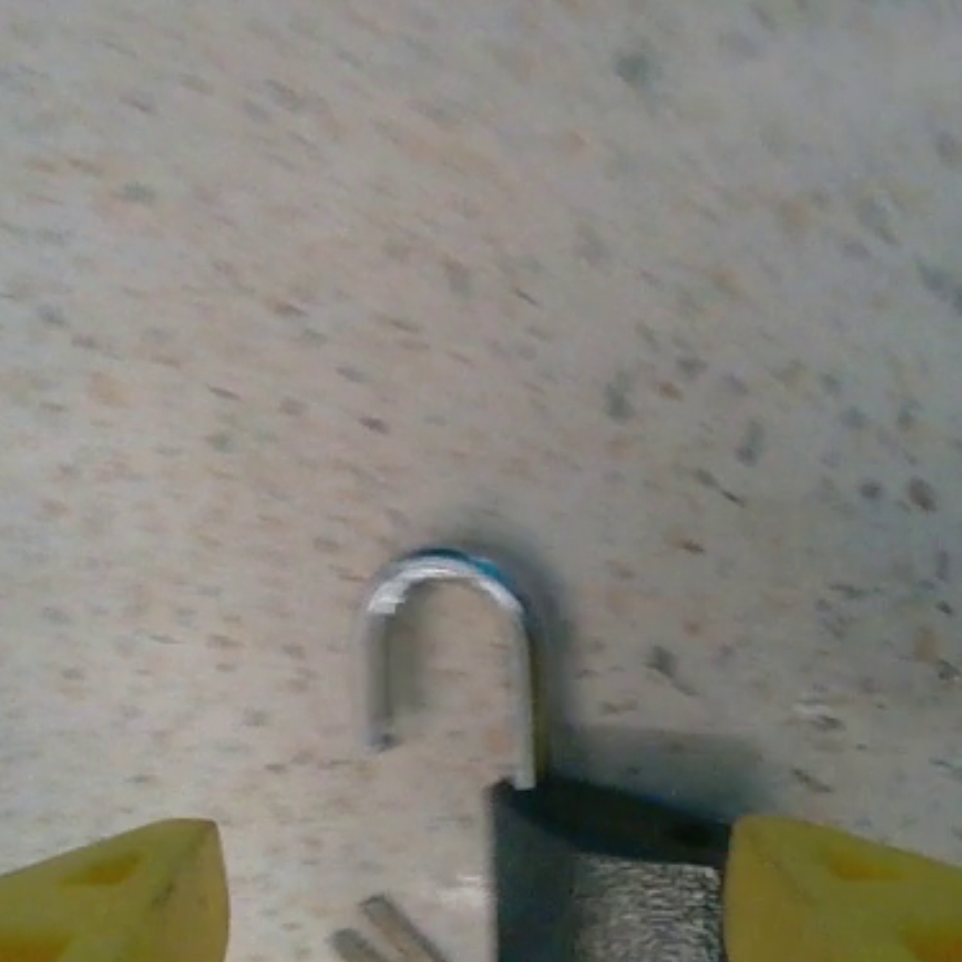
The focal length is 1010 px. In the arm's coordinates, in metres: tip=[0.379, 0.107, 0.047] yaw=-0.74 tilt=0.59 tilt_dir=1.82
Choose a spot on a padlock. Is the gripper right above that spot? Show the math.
Padlock: pixel (622, 924)
Where the gripper would land: (620, 736)
Offset right in the image ≈ 0.003 m
Offset up in the image ≈ -0.020 m
Image right, in the arm's axes = (cos(yaw), sin(yaw)) = (cos(-0.74), sin(-0.74)) = (0.738, -0.674)
Image up, in the arm's axes = (-sin(yaw), cos(yaw)) = (0.674, 0.738)
Move = offset right * image right + offset up * image up = 0.003 * (0.738, -0.674) + (-0.020) * (0.674, 0.738) = (-0.011, -0.017) m
New position = tip + move = (0.379, 0.107) + (-0.011, -0.017) = (0.368, 0.090) m
Length of the move = sqrt((-0.011)^2 + (-0.017)^2) = 0.02025 m
Lined up (within 0.02 m)? 0.02025 >= 0.02, so no
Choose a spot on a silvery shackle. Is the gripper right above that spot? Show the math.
Silvery shackle: pixel (527, 683)
Where the gripper would land: (620, 736)
Offset right in the image ≈ -0.012 m
Offset up in the image ≈ 0.005 m
Image right, in the arm's axes = (cos(yaw), sin(yaw)) = (cos(-0.74), sin(-0.74)) = (0.738, -0.674)
Image up, in the arm's axes = (-sin(yaw), cos(yaw)) = (0.674, 0.738)
Move = offset right * image right + offset up * image up = -0.012 * (0.738, -0.674) + 0.005 * (0.674, 0.738) = (-0.005, 0.012) m
New position = tip + move = (0.379, 0.107) + (-0.005, 0.012) = (0.374, 0.119) m
Length of the move = sqrt((-0.005)^2 + 0.012^2) = 0.013 m
Lined up (within 0.02 m)? 0.013 < 0.02, so yes
